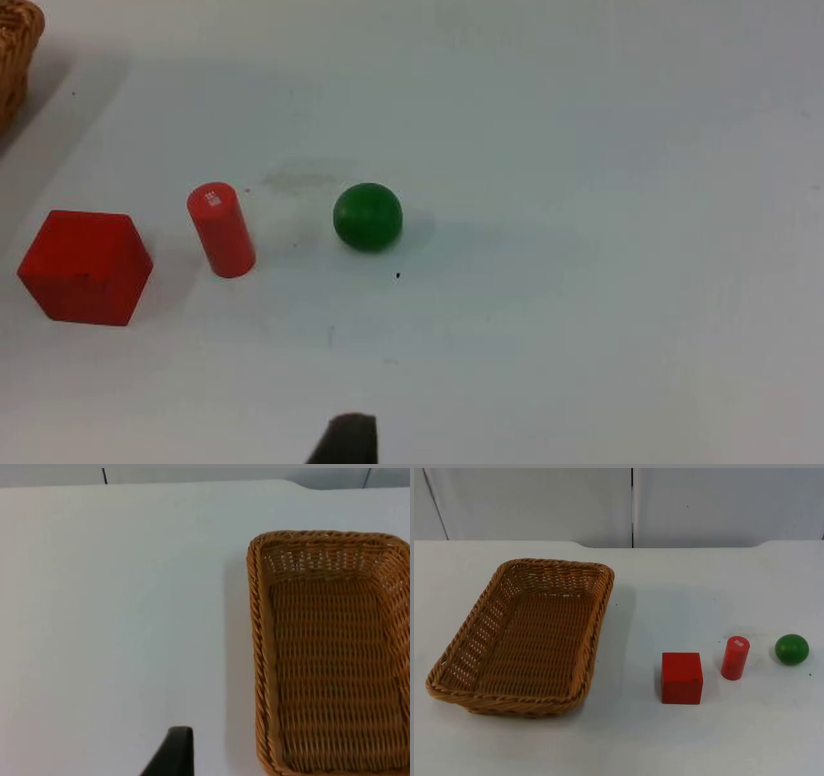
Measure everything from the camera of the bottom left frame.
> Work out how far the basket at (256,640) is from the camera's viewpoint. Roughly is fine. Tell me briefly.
The basket at (256,640) appears at a camera distance of 44 cm.
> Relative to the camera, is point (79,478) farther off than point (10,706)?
Yes.
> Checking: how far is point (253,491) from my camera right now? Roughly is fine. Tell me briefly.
From the lens, point (253,491) is about 67 cm away.
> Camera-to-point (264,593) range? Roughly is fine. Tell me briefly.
Seen from the camera, point (264,593) lies at a depth of 50 cm.
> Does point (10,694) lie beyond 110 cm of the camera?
No.
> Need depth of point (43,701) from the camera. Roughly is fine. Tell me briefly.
Point (43,701) has a depth from the camera of 47 cm.
